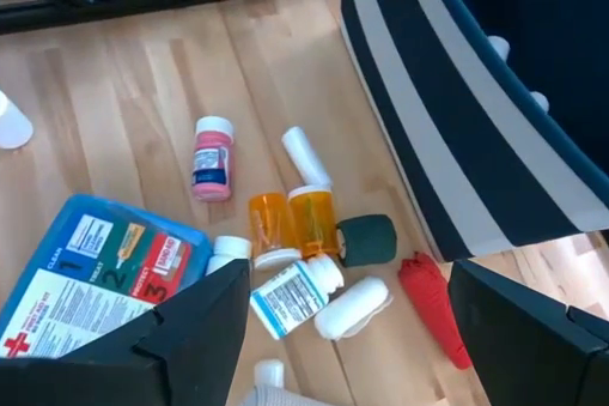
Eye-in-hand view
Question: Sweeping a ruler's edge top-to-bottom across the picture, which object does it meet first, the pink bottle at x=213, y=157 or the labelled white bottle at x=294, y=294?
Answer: the pink bottle

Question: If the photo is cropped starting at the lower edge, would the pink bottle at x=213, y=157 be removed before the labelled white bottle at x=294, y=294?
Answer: no

